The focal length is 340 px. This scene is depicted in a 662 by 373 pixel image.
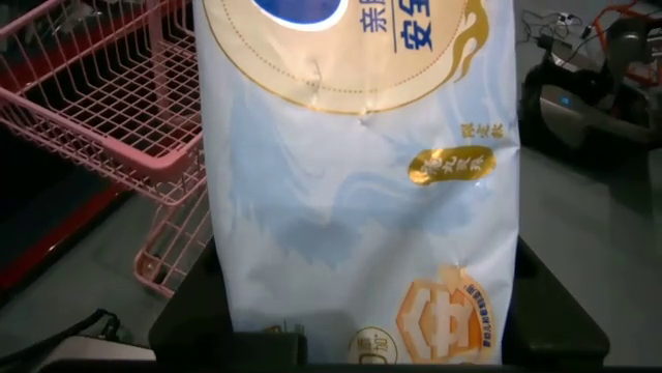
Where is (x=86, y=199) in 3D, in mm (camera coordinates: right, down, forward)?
(-720, 24, 1002)

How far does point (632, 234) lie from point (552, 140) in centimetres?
46.2

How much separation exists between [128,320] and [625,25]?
6.377 feet

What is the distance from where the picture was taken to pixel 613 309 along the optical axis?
3.693 feet

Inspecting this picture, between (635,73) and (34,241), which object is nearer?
(34,241)

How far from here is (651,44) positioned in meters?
1.202

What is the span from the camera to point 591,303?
1128 mm

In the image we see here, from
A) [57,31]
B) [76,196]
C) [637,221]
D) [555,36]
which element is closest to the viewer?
[57,31]

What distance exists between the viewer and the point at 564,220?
1.292m

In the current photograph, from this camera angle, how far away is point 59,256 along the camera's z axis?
974 mm

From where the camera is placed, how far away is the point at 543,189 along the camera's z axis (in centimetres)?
135.9

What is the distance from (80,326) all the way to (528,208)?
1481 millimetres

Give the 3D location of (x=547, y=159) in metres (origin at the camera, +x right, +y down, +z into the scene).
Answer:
(0.958, -0.140, 1.450)

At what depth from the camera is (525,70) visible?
1805 millimetres

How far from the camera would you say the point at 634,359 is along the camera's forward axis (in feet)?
3.430

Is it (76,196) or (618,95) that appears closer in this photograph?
(76,196)

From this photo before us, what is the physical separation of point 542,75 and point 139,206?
5.821 feet

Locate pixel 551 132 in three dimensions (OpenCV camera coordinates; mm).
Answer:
(916, -241, 1360)

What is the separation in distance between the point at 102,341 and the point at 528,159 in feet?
5.198

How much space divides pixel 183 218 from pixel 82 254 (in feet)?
0.979

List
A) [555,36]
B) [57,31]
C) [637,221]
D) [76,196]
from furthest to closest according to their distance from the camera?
[555,36], [637,221], [76,196], [57,31]

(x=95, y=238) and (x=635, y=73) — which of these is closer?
(x=95, y=238)

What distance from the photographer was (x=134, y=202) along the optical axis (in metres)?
1.100
